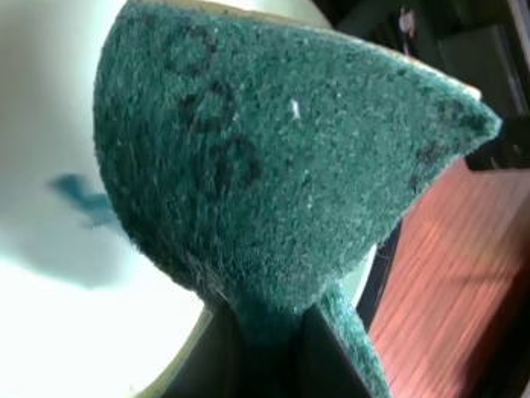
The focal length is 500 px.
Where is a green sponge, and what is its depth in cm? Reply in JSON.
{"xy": [279, 134], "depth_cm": 8.2}
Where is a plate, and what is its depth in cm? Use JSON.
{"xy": [17, 324], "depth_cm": 15.6}
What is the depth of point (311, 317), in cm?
8.2
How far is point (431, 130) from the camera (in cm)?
8.8
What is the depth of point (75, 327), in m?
0.165
